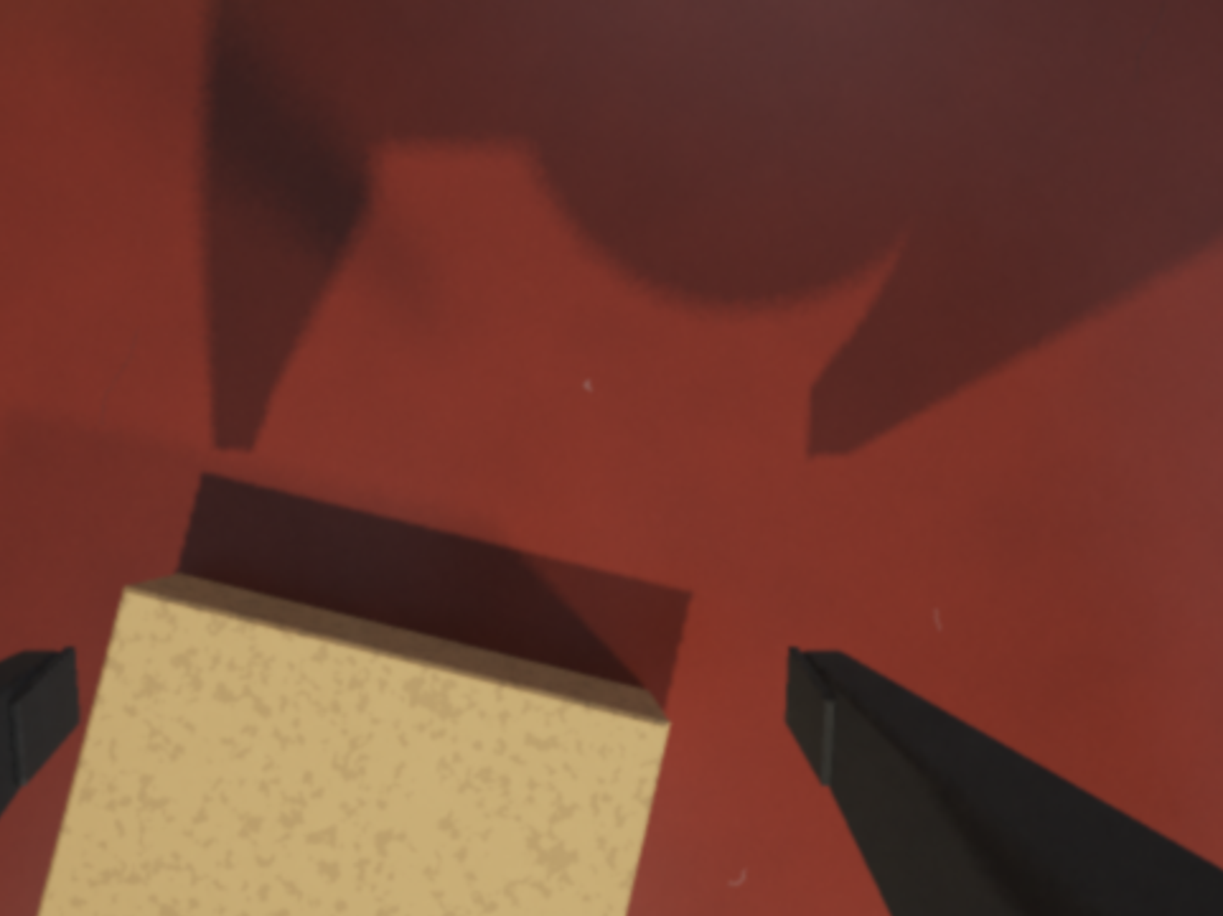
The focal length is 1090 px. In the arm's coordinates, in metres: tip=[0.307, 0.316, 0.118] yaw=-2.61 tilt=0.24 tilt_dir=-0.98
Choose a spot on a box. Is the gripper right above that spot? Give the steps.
Box: at (336, 830)
Where the gripper would land: (457, 630)
Gap right in the image ≈ -0.018 m
Gap up in the image ≈ -0.029 m
Image right, in the arm's axes = (cos(yaw), sin(yaw)) = (cos(-2.61), sin(-2.61)) = (-0.862, -0.507)
Image up, in the arm's axes = (-sin(yaw), cos(yaw)) = (0.507, -0.862)
Move = gap right × image right + gap up × image up = -0.018 × (-0.862, -0.507) + (-0.029) × (0.507, -0.862) = (0.001, 0.034) m
Target = tip + move = (0.307, 0.316) + (0.001, 0.034) = (0.308, 0.350) m
Distance to move = √(0.001² + 0.034²) = 0.034 m
Lined up (within 0.02 m)? 0.034 ≥ 0.02, so no
